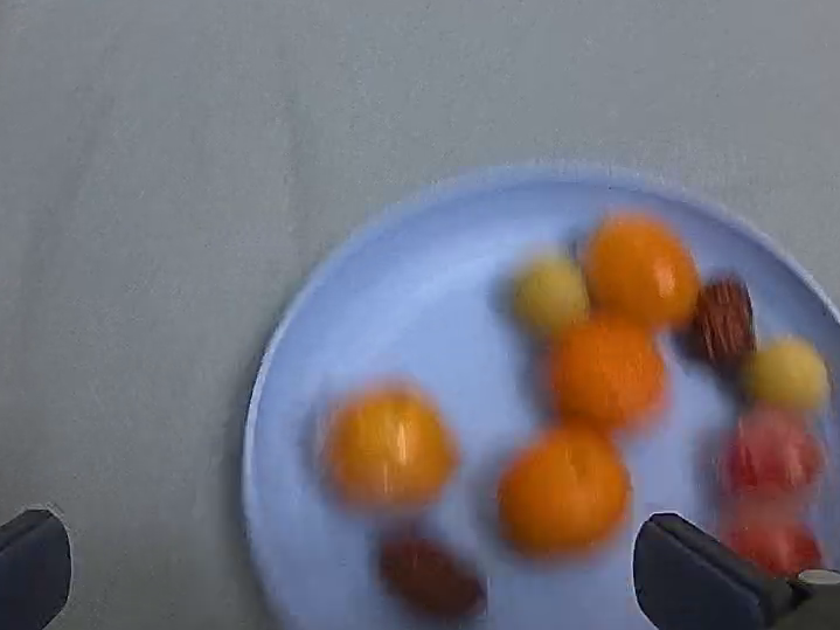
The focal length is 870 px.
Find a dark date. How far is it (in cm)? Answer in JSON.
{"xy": [429, 573], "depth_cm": 23.8}
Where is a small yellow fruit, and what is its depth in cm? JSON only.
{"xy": [548, 292], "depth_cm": 27.4}
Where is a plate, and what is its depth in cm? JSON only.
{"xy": [349, 336], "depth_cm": 28.1}
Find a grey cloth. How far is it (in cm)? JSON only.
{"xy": [616, 21], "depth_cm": 36.3}
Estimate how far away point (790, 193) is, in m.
0.309
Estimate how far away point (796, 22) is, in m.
0.356
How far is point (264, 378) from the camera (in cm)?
26.1
